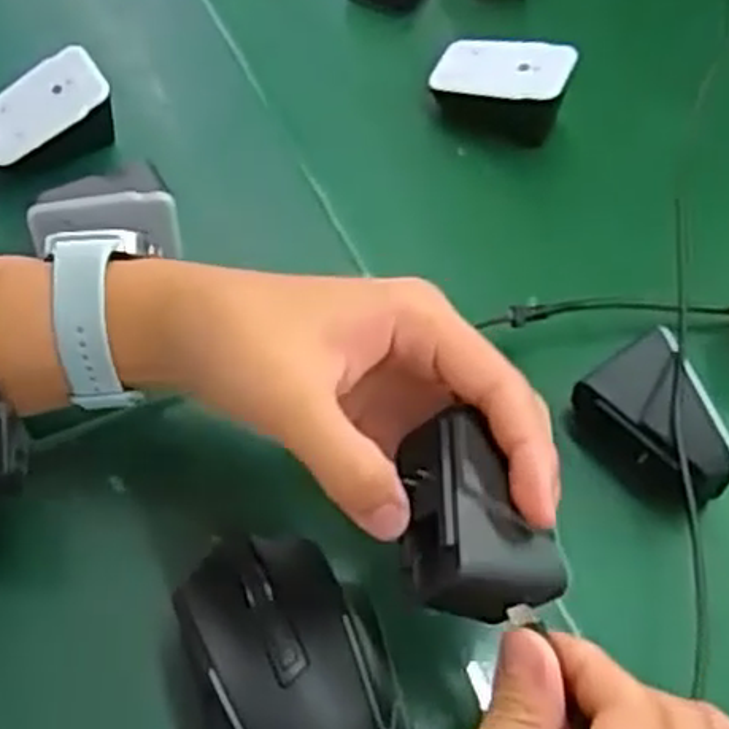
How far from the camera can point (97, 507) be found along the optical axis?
42.2cm

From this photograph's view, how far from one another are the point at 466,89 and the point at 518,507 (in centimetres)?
28.3

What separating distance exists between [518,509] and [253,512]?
0.13 meters

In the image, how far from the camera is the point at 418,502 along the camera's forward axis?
0.35 meters

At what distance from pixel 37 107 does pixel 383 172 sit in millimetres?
225

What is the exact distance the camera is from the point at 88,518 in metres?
0.42

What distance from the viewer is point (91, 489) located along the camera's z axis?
0.42 meters

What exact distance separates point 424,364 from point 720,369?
0.21 metres

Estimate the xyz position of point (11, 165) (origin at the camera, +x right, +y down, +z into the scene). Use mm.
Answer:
(-177, -100, 491)

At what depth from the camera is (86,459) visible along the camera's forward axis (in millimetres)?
427

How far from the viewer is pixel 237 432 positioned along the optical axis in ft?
1.45

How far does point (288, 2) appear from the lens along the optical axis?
0.64 metres

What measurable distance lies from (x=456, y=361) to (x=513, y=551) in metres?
0.06

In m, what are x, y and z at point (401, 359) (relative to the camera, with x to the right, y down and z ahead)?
(0.010, -0.002, 0.352)

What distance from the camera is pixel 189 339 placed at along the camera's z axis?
1.173 ft

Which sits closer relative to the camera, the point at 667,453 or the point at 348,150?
the point at 667,453

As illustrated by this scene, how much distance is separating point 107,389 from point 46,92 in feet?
0.63

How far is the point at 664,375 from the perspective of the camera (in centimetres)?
44.3

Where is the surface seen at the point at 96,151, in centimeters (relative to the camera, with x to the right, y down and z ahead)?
(-14.2, -11.2, 52.3)
